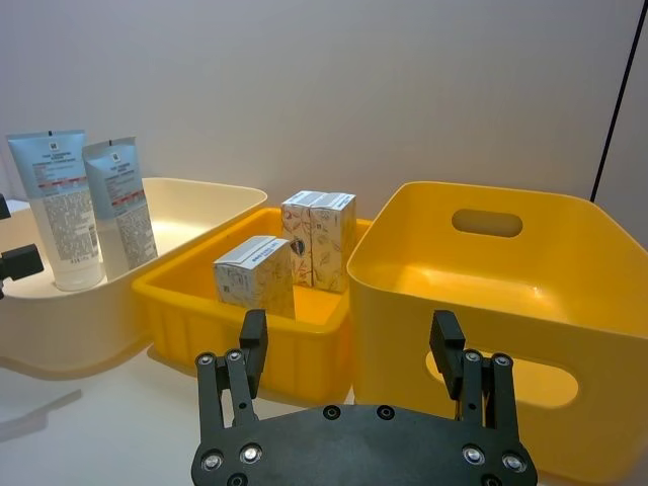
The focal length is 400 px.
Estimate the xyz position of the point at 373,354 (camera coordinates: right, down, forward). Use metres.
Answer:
(0.030, 0.071, 0.254)

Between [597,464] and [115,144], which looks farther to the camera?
[115,144]

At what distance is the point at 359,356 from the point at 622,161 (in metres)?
0.367

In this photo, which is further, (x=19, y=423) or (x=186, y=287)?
(x=186, y=287)

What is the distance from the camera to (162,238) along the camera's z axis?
1.987 ft

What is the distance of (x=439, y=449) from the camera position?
0.111 meters

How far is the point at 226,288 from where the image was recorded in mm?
299

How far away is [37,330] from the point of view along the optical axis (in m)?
0.300

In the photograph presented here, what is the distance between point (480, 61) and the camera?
16.95 inches

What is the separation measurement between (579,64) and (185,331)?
1.497 feet

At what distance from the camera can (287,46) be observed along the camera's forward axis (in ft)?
1.637

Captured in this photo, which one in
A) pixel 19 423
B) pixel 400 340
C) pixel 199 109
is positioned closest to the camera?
pixel 400 340

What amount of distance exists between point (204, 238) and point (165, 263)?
5.9 cm

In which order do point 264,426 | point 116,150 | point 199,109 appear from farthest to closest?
point 199,109, point 116,150, point 264,426

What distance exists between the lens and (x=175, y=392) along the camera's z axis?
31.4cm

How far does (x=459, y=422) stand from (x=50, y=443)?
284mm

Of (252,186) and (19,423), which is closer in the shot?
(19,423)

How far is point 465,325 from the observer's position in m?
0.218

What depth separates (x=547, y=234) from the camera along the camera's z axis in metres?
0.459

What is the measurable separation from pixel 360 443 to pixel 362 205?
44.2 cm

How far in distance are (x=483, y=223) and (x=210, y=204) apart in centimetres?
39.6

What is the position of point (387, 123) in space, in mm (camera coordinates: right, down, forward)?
(76, -148, 489)

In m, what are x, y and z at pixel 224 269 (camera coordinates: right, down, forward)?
(-0.075, 0.020, 0.294)
